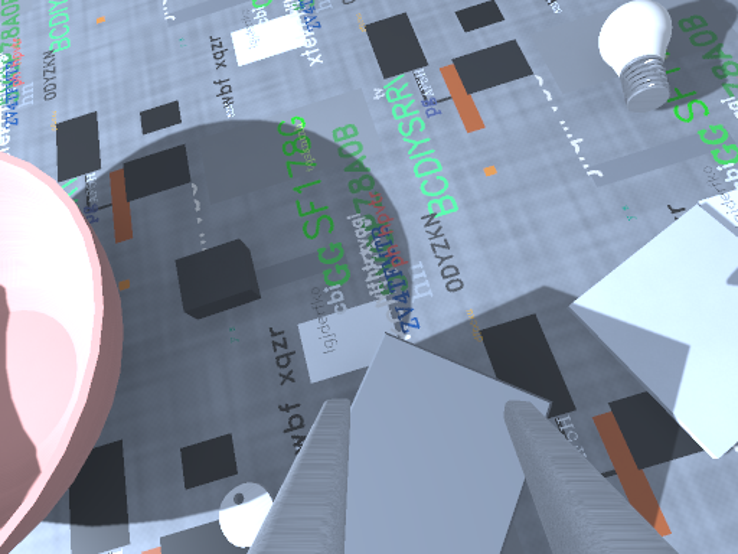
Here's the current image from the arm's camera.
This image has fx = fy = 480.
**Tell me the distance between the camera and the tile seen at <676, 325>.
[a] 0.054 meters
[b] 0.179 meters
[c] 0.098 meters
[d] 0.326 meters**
b

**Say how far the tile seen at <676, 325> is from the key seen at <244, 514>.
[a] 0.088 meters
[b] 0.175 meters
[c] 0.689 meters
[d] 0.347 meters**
b

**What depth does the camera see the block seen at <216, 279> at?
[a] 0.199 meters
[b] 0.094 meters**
a

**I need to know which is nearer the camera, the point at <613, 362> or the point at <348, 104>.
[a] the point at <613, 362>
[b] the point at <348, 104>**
a

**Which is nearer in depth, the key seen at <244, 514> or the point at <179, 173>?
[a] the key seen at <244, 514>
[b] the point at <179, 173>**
a

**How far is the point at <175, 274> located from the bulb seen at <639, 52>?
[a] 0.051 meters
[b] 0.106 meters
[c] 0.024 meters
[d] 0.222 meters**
d

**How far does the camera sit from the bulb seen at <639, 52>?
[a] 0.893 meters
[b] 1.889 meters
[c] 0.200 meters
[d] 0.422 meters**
c

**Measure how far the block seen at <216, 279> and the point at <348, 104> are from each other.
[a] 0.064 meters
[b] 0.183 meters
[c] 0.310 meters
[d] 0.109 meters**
d

